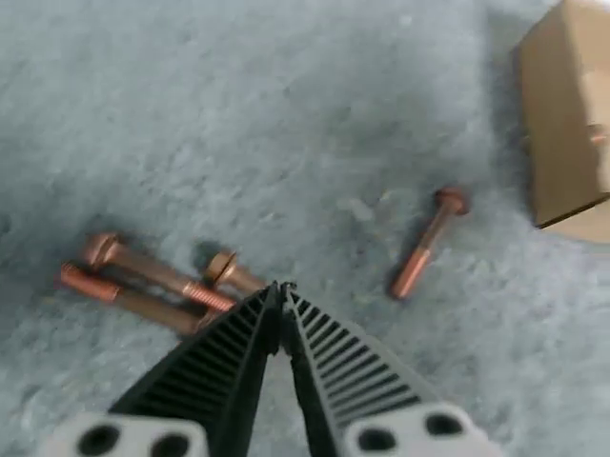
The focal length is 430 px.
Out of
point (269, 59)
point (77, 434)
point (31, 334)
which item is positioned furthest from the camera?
point (269, 59)

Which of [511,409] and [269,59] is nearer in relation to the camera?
[511,409]

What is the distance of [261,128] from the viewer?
239 mm

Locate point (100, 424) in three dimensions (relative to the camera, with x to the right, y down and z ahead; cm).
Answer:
(-3.4, 3.3, 7.2)

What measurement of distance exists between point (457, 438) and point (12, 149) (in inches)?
8.62

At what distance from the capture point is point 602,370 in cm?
24.0

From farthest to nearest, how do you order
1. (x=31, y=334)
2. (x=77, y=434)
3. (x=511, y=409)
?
(x=511, y=409) > (x=31, y=334) > (x=77, y=434)

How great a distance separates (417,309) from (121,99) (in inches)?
7.43

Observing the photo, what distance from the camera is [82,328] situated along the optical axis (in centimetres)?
18.3

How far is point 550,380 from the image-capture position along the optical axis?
23.0cm

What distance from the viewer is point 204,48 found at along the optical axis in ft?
0.81

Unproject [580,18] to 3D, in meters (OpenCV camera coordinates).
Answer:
(0.185, -0.140, 0.287)

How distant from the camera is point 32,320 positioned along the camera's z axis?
17.9cm

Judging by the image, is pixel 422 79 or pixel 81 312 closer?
pixel 81 312

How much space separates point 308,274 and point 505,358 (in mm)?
114

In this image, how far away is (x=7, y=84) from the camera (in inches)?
8.30

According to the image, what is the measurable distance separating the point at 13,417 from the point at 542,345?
253 millimetres

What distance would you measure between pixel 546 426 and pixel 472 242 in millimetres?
101

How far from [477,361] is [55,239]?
212 millimetres

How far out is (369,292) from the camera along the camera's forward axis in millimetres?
221

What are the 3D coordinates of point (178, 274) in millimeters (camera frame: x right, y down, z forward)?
(-57, 21, 195)

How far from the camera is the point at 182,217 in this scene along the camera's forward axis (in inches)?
8.27

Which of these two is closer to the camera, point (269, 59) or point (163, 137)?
point (163, 137)
